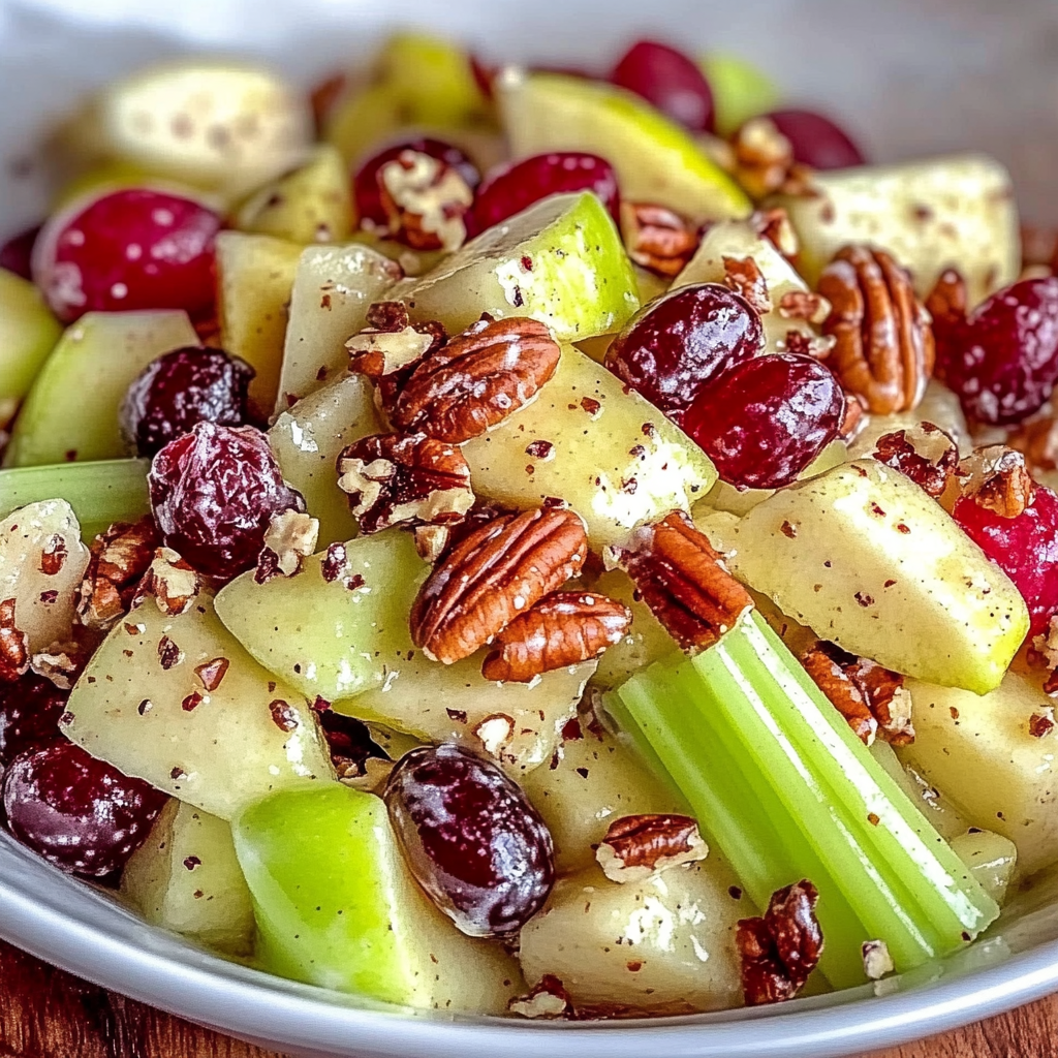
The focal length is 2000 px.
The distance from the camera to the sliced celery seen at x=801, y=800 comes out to nine inches.
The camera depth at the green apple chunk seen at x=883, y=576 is nine inches.
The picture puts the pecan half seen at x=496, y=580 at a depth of nine inches.
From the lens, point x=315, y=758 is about nine inches away.
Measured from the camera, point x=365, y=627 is nine inches away.
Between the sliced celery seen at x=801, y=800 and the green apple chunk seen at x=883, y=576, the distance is one inch.
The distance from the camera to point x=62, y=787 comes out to nine inches.
